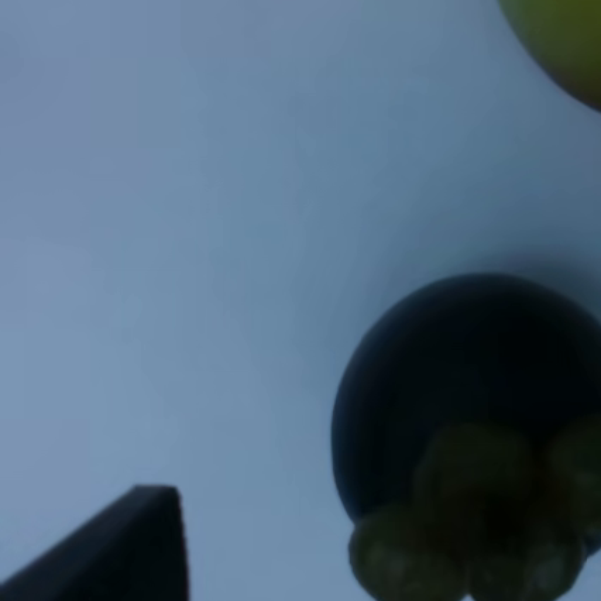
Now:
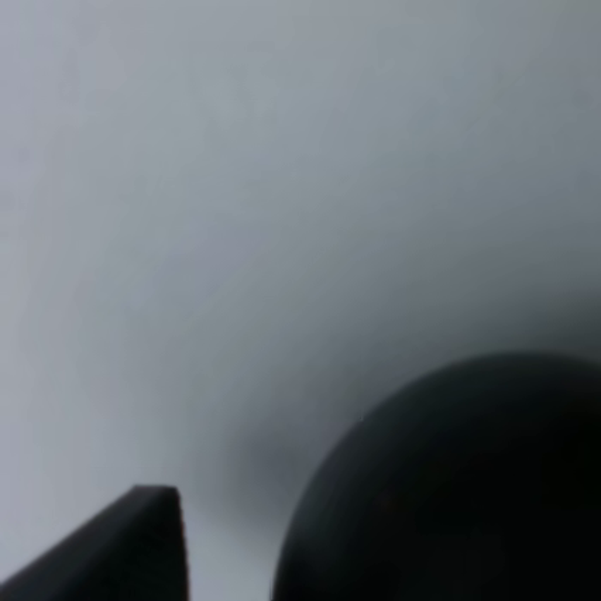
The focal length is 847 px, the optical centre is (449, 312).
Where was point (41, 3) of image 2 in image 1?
[192, 84]
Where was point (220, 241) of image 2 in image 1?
[292, 230]
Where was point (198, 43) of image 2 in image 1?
[286, 109]
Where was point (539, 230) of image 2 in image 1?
[491, 224]
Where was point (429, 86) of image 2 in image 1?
[424, 137]
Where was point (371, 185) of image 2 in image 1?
[388, 196]
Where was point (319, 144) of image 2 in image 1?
[357, 170]
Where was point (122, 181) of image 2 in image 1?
[233, 192]
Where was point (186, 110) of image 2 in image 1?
[277, 149]
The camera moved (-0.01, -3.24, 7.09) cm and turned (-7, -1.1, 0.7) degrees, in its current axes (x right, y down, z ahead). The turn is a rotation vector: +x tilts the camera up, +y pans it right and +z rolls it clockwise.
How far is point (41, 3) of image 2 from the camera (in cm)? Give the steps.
Same point in image 1: (192, 84)
Lens distortion: small
Corrected for the turn = (192, 84) rotated by (7, 1.1, -0.7) degrees = (196, -26)
Shift in x = 196 - 41 = 155 px
Pixels from centre = 196 - 449 = -253 px
Depth = (focal length · move right - pixels from centre · move ahead) / shift = (847 · (-0.01) - (-253) · 7.09) / 155 = (-8.47 - (-1793.77)) / 155 = 1785.3 / 155 = 11.5 cm
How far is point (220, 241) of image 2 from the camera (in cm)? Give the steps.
Same point in image 1: (292, 230)
Lens distortion: small
Corrected for the turn = (292, 230) rotated by (7, 1.1, -0.7) degrees = (304, 126)
Shift in y = 126 - 241 = -115 px
Pixels from centre = 126 - 312 = -186 px
Depth = (focal length · move down - pixels from centre · move ahead) / shift = (847 · (-3.24) - (-186) · 7.09) / (-115) = (-2744.28 - (-1318.74)) / (-115) = -1425.54 / (-115) = 12.4 cm
